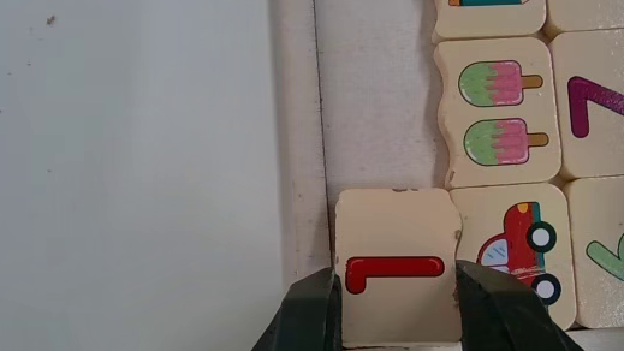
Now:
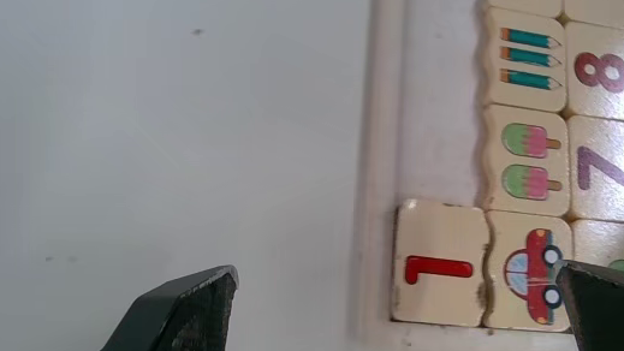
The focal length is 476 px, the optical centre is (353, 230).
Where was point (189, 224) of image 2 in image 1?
[84, 269]
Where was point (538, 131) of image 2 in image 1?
[508, 67]
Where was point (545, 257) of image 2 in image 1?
[532, 240]
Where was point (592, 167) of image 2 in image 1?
[590, 104]
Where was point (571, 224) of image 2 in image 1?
[565, 188]
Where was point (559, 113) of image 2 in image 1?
[538, 35]
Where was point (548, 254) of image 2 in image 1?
[536, 234]
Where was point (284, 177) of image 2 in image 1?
[186, 190]
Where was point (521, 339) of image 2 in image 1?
hidden
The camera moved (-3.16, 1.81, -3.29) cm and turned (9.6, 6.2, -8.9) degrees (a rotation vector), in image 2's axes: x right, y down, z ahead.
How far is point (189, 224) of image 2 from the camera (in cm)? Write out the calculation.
Match in image 1: (84, 269)
Lens distortion: small
Corrected for the turn = (84, 269) rotated by (-9.6, -6.2, 8.9) degrees = (-5, 306)
Shift in x = -5 - 189 = -194 px
Pixels from centre = -5 - 353 = -358 px
Depth = (focal length * move right - pixels from centre * move ahead) / shift = (476 * (-3.16) - (-358) * (-3.29)) / (-194) = (-1504.16 - 1177.82) / (-194) = -2681.98 / (-194) = 13.8 cm
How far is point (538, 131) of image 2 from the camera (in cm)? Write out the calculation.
Match in image 1: (508, 67)
Lens distortion: small
Corrected for the turn = (508, 67) rotated by (-9.6, -6.2, 8.9) degrees = (464, 175)
Shift in x = 464 - 538 = -74 px
Pixels from centre = 464 - 353 = 111 px
Depth = (focal length * move right - pixels from centre * move ahead) / shift = (476 * (-3.16) - 111 * (-3.29)) / (-74) = (-1504.16 - (-365.19)) / (-74) = -1138.97 / (-74) = 15.4 cm
